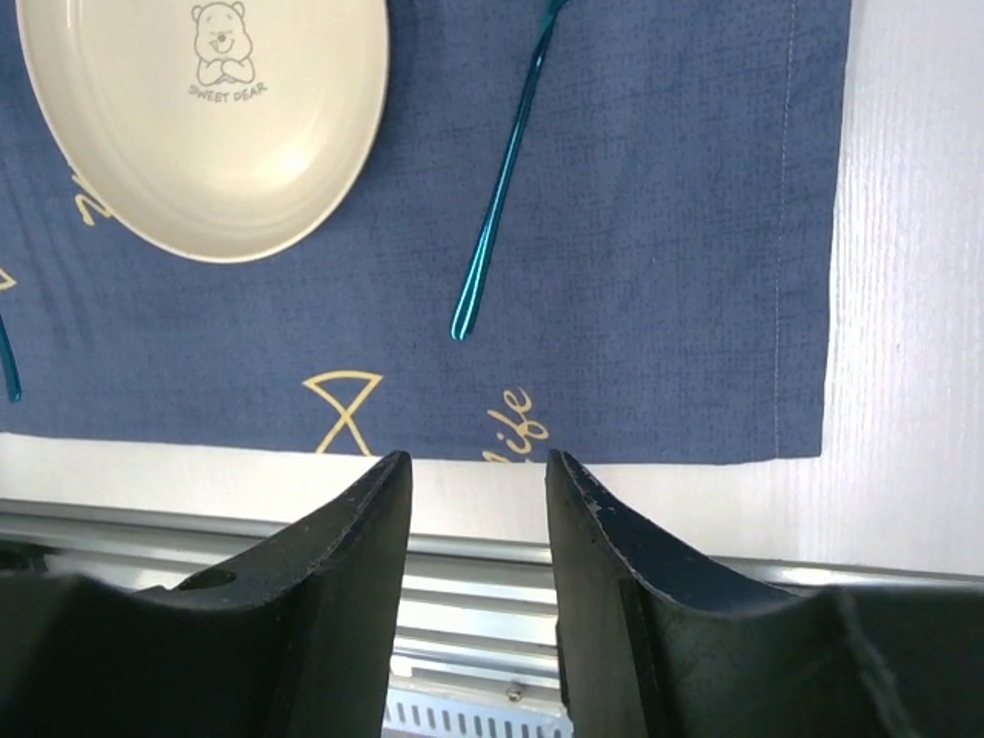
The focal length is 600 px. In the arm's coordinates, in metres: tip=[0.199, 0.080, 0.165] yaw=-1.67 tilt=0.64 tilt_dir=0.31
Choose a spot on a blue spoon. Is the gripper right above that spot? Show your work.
Blue spoon: at (466, 314)
Where the gripper would land: (573, 327)
Error right in the image ≈ -0.055 m
Error up in the image ≈ 0.003 m
Image right, in the arm's axes = (cos(yaw), sin(yaw)) = (cos(-1.67), sin(-1.67)) = (-0.099, -0.995)
Image up, in the arm's axes = (-sin(yaw), cos(yaw)) = (0.995, -0.099)
Move = error right × image right + error up × image up = -0.055 × (-0.099, -0.995) + 0.003 × (0.995, -0.099) = (0.008, 0.054) m
Goal = tip + move = (0.199, 0.080) + (0.008, 0.054) = (0.207, 0.134) m
Distance to move = √(0.008² + 0.054²) = 0.055 m
Lined up (within 0.02 m)? 0.055 ≥ 0.02, so no
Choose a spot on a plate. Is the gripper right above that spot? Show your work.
Plate: at (217, 122)
Where the gripper would land: (573, 327)
Error right in the image ≈ -0.188 m
Error up in the image ≈ 0.097 m
Image right, in the arm's axes = (cos(yaw), sin(yaw)) = (cos(-1.67), sin(-1.67)) = (-0.099, -0.995)
Image up, in the arm's axes = (-sin(yaw), cos(yaw)) = (0.995, -0.099)
Move = error right × image right + error up × image up = -0.188 × (-0.099, -0.995) + 0.097 × (0.995, -0.099) = (0.115, 0.177) m
Goal = tip + move = (0.199, 0.080) + (0.115, 0.177) = (0.314, 0.257) m
Distance to move = √(0.115² + 0.177²) = 0.211 m
Lined up (within 0.02 m)? 0.211 ≥ 0.02, so no
